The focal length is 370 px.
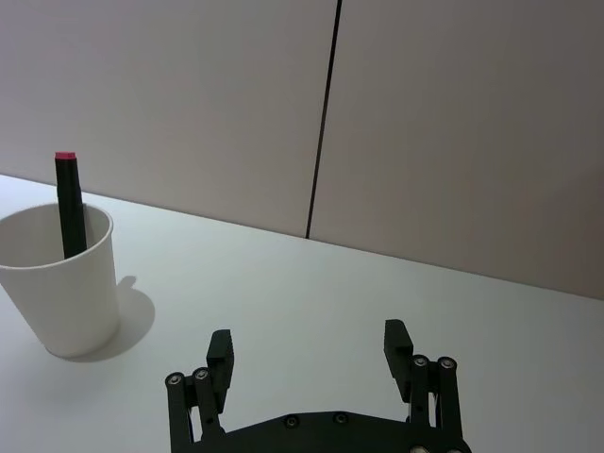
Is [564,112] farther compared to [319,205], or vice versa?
[319,205]

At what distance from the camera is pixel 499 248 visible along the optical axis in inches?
17.03

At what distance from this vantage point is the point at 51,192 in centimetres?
53.1

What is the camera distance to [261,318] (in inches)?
14.87

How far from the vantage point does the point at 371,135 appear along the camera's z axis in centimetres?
39.6

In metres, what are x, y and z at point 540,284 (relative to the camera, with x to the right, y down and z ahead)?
(0.293, 0.070, 0.447)

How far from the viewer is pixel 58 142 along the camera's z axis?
1.658 feet

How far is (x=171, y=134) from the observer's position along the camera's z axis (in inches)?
17.99

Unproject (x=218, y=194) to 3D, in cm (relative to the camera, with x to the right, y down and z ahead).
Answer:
(-10.6, -4.2, 48.9)

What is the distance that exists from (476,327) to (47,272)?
0.396 metres

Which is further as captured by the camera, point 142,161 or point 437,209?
point 142,161

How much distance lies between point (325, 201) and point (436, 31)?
0.212 metres

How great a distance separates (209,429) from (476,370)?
0.310m

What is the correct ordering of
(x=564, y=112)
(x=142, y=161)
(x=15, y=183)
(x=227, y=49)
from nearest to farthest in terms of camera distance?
1. (x=564, y=112)
2. (x=227, y=49)
3. (x=142, y=161)
4. (x=15, y=183)

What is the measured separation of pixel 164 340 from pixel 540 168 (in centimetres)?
40.2

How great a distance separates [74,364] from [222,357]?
0.786ft

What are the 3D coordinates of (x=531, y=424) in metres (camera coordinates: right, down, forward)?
(0.200, 0.170, 0.317)

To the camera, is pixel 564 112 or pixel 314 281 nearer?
pixel 564 112

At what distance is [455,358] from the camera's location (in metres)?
0.362

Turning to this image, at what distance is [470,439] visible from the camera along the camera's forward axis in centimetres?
30.2

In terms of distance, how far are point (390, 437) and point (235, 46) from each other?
1.248ft

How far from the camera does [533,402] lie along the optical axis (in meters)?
0.333

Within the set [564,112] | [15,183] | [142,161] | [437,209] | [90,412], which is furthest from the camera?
[15,183]
